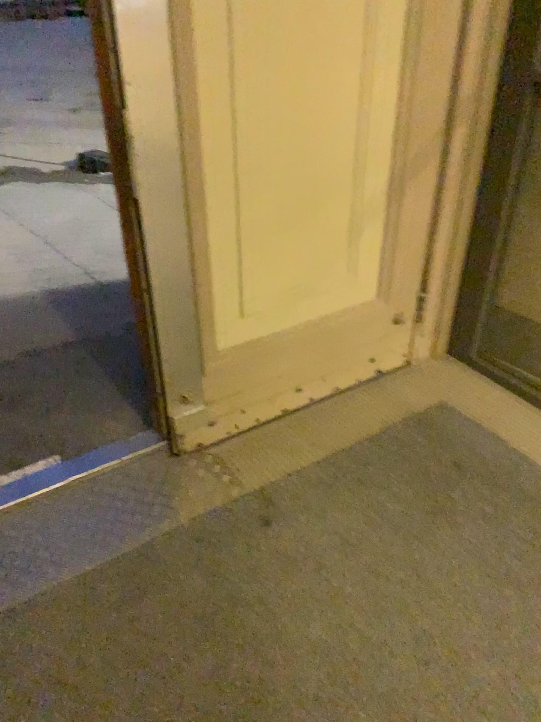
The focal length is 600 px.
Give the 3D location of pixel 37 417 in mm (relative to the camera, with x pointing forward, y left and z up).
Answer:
(2215, 864, -238)

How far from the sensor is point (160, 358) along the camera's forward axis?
189 cm

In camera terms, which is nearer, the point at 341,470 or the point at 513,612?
the point at 513,612

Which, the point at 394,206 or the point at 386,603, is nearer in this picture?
the point at 386,603

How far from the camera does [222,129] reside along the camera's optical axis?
1.64 m

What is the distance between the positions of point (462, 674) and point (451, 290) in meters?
1.50

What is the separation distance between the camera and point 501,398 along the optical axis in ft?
7.77

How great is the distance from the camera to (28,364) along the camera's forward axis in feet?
8.40

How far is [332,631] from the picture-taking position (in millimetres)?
1540

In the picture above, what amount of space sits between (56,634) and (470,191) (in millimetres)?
1983

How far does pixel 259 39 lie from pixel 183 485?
135cm

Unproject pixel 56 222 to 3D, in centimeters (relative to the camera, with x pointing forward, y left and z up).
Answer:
(416, 148, 91)

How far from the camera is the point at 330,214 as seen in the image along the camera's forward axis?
199 cm

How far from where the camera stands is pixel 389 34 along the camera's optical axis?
1783 millimetres

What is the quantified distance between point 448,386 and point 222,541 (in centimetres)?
117

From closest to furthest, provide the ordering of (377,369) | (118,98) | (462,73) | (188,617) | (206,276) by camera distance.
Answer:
(118,98), (188,617), (206,276), (462,73), (377,369)

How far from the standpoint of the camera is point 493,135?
2109 millimetres

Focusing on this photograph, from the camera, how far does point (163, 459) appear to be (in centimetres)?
205

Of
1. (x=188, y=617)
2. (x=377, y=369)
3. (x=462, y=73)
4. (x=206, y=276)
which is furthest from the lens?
(x=377, y=369)

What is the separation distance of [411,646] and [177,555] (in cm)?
68

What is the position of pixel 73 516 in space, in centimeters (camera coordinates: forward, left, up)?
(184, 60, -50)

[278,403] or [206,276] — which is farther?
[278,403]

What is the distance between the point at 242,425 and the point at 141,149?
106 cm
